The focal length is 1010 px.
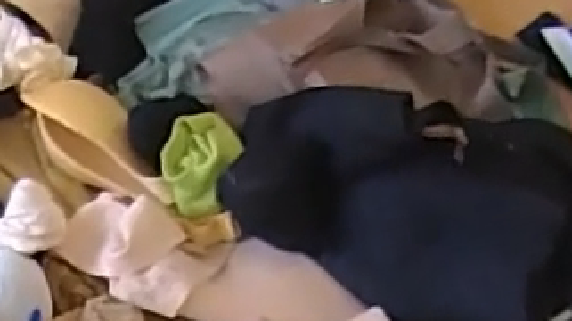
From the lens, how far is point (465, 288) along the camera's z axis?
2.373ft

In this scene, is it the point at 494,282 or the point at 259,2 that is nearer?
the point at 494,282

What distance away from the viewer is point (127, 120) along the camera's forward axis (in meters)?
0.779

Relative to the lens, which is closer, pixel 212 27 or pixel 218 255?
pixel 218 255

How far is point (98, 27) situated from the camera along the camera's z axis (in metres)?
0.878

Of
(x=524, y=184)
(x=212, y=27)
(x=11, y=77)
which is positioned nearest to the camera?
(x=524, y=184)

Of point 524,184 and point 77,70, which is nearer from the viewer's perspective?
point 524,184

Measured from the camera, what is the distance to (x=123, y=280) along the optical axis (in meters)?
0.676

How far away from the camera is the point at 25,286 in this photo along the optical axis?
0.662m

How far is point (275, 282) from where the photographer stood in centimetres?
70.9

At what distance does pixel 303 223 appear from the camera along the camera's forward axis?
0.715 metres

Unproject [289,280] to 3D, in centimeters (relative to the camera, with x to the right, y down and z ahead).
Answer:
(0.2, 8.4, 71.4)

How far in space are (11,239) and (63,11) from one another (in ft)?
0.868

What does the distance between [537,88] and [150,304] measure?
42.9cm

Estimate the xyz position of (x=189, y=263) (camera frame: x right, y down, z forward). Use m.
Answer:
(-0.068, 0.072, 0.711)

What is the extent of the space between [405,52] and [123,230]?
0.285m

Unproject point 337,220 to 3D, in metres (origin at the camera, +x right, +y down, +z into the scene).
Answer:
(0.037, 0.043, 0.739)

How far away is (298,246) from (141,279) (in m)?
0.117

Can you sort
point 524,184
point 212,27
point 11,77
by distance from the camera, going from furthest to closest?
point 212,27, point 11,77, point 524,184

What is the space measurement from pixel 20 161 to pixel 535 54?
47.4cm

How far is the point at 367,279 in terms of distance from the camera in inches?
29.18

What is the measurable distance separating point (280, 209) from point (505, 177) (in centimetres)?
15.6

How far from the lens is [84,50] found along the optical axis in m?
0.875
